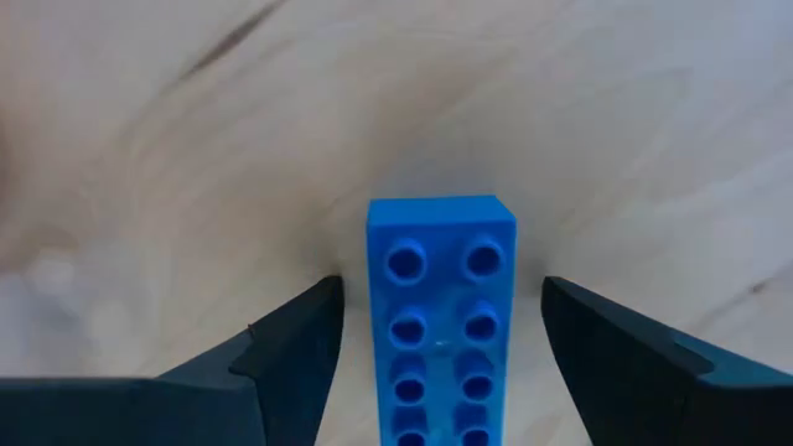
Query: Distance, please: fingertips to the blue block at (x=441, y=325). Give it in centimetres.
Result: 1.8 cm
